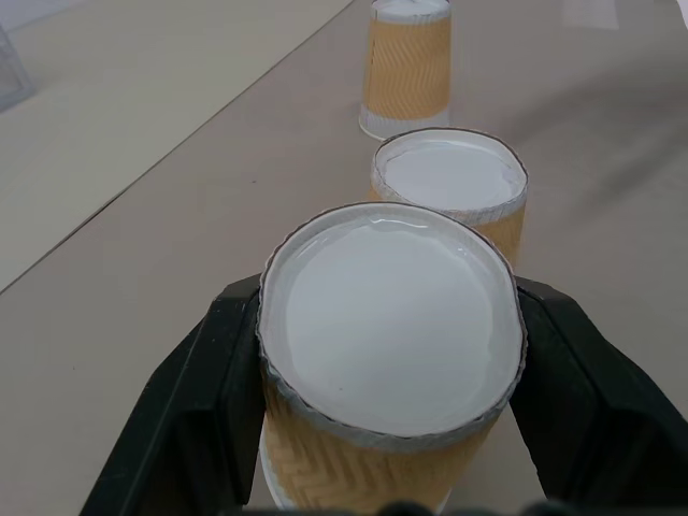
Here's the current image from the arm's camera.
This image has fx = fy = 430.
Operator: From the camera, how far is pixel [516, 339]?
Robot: It's 7.5 centimeters away.
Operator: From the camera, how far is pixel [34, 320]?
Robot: It's 21.7 centimeters away.
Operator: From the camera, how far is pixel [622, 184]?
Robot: It's 27.9 centimeters away.
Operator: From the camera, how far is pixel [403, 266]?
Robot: It's 9.0 centimeters away.
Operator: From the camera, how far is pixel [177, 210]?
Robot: It's 27.7 centimeters away.
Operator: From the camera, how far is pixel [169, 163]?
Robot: It's 31.7 centimeters away.
